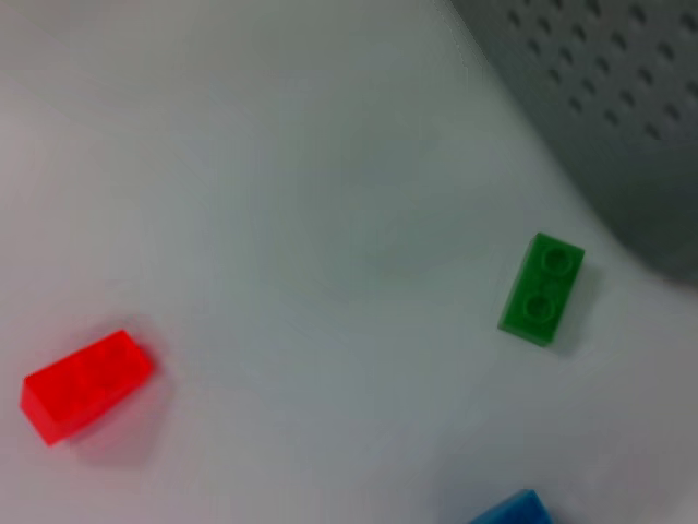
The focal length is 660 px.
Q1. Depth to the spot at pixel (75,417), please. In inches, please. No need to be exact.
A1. 7

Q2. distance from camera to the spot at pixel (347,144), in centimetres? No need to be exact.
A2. 22

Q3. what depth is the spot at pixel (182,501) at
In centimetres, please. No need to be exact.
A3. 20

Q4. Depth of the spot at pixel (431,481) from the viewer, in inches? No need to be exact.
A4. 8

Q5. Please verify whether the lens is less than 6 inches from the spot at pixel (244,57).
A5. no

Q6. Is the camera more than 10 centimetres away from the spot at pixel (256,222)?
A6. yes

